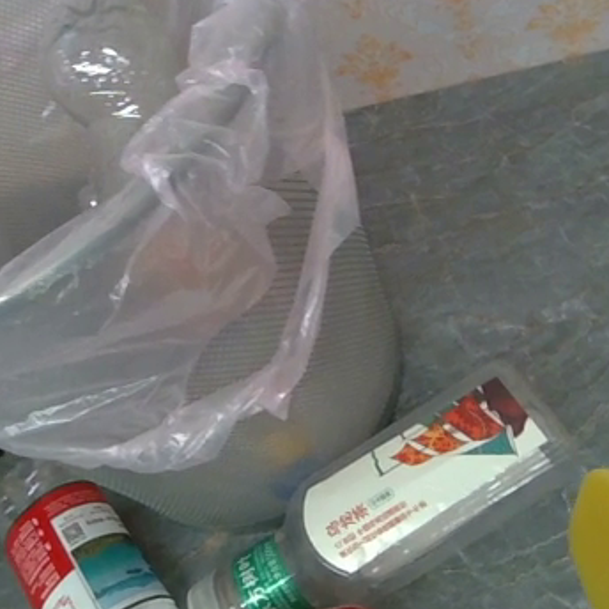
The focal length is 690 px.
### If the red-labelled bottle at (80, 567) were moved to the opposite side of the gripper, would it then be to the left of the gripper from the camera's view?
No

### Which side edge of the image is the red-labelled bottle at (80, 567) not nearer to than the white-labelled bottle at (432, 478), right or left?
Right

